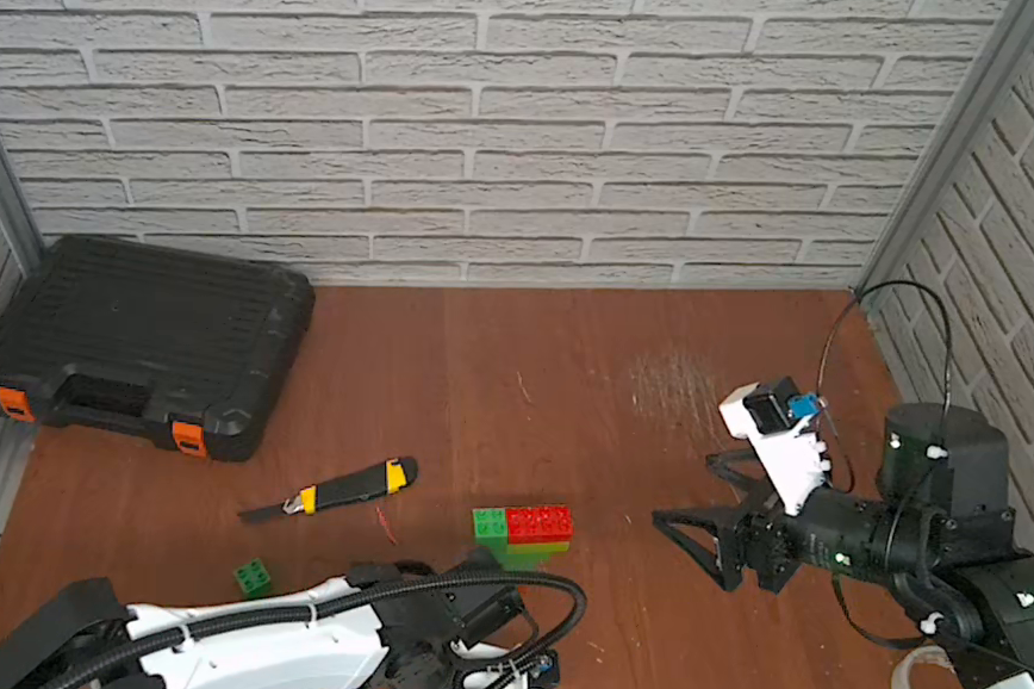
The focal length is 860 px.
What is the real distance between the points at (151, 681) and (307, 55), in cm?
76.3
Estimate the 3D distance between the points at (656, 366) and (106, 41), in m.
0.79
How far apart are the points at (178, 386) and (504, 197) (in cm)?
49.0
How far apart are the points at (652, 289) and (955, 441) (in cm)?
74.5
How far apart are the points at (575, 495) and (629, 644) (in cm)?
19.0
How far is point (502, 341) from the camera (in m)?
1.18
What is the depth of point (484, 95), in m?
1.05
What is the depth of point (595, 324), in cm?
120.2
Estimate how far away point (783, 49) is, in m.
1.00
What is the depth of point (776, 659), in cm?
90.5
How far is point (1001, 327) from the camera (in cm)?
99.8
